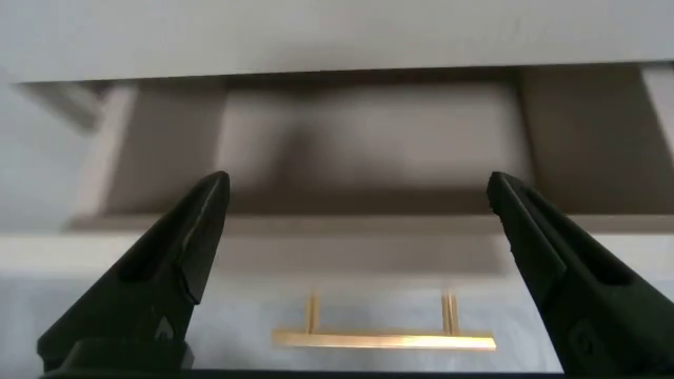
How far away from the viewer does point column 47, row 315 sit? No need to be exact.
68cm.

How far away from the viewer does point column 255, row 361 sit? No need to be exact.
63cm.

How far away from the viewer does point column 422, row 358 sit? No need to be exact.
64cm.

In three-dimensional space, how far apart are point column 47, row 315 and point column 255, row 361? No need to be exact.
44cm.

